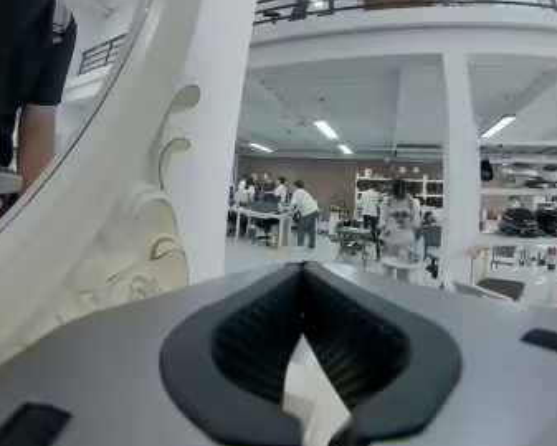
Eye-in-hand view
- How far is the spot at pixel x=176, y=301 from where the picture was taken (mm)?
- About 82 millimeters.
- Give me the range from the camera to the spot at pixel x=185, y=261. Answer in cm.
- About 29.2 centimeters.
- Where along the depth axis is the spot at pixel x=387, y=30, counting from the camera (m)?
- About 1.632 meters.
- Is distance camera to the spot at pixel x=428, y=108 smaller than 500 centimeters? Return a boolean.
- True
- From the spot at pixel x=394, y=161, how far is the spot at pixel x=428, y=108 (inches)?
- About 63.4 inches.
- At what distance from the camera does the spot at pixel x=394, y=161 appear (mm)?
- About 4352 millimeters.
